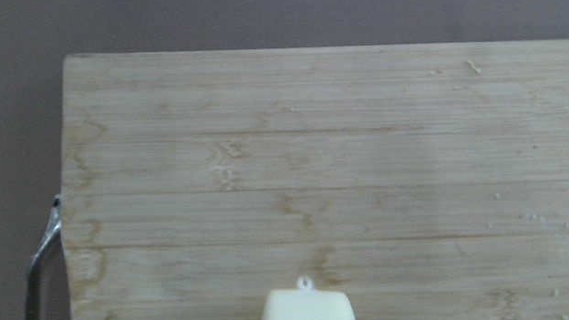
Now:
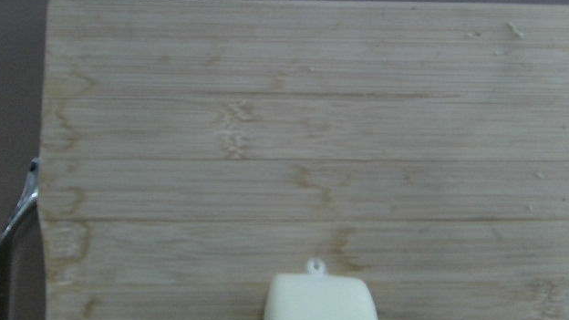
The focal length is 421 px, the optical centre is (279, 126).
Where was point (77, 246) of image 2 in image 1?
[95, 270]
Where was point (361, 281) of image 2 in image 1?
[343, 294]
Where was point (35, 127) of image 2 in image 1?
[56, 166]
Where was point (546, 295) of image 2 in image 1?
[506, 302]
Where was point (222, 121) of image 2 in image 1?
[216, 158]
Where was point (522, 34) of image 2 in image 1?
[479, 70]
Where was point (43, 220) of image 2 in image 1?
[66, 248]
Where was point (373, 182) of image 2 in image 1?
[348, 207]
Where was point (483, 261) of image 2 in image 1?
[448, 273]
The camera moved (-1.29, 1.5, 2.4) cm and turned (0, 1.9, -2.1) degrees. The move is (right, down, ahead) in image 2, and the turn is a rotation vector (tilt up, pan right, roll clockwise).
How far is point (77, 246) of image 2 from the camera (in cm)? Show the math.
In image 1: (95, 270)
Lens distortion: small
Corrected for the turn = (95, 270) rotated by (0, -1.9, 2.1) degrees = (73, 265)
Parallax in y = 265 − 246 = 19 px
Pixels from centre = 265 − 126 = 139 px
Depth = (focal length × move down − pixels from centre × move ahead) / parallax = (421 × 1.5 − 139 × 2.4) / 19 = (631.5 − 333.6) / 19 = 297.9 / 19 = 15.7 cm
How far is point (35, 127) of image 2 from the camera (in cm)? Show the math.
In image 1: (56, 166)
Lens distortion: small
Corrected for the turn = (56, 166) rotated by (0, -1.9, 2.1) degrees = (36, 158)
Parallax in y = 158 − 127 = 31 px
Pixels from centre = 158 − 126 = 32 px
Depth = (focal length × move down − pixels from centre × move ahead) / parallax = (421 × 1.5 − 32 × 2.4) / 31 = (631.5 − 76.8) / 31 = 554.7 / 31 = 17.9 cm
